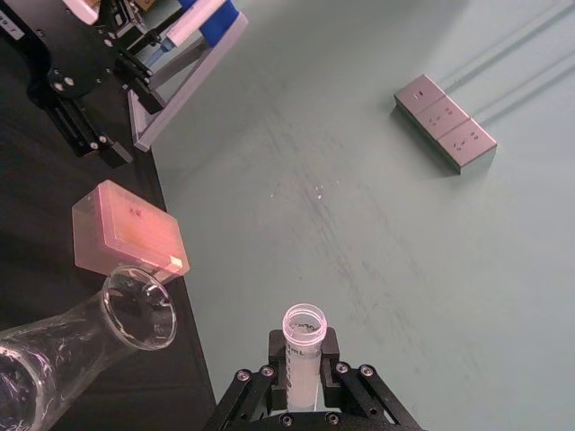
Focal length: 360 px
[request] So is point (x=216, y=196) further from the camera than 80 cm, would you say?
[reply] yes
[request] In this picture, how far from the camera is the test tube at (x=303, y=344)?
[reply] The distance between the lens and the test tube at (x=303, y=344) is 14.2 cm.
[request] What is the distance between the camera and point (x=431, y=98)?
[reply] The distance between the camera and point (x=431, y=98) comes out to 81.8 cm.
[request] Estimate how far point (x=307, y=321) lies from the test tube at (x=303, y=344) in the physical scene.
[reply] Going straight from the test tube at (x=303, y=344) to point (x=307, y=321) covers 1.0 cm.
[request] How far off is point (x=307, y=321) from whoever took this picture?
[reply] Point (x=307, y=321) appears at a camera distance of 14.8 cm.
